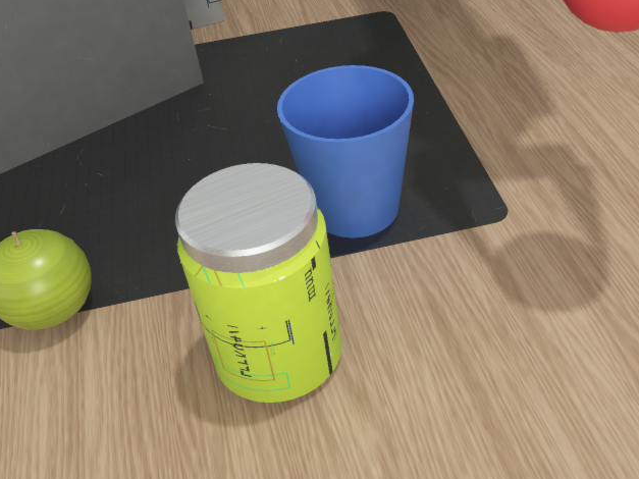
> Between the jar near (261, 279) and the cup near (353, 165), how far is it?
0.134 meters
> Depth estimate for the spot at (359, 183), please.
0.491 meters
> Depth reading at the cup near (353, 165)?
0.478 meters
> How much distance separates the camera from the jar near (261, 279)?
0.370 meters
